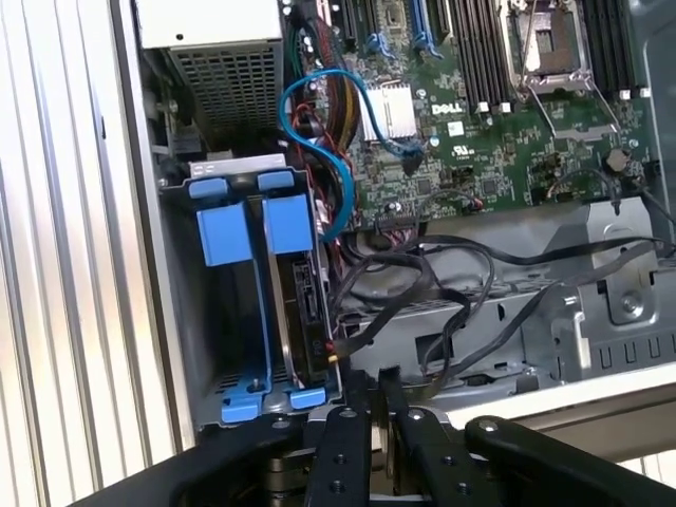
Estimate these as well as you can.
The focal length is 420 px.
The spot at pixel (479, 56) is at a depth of 14.0 inches.
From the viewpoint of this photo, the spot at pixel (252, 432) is 3.9 inches away.
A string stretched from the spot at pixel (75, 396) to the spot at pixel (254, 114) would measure 10.1 inches.
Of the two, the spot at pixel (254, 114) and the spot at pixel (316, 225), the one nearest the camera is the spot at pixel (316, 225).
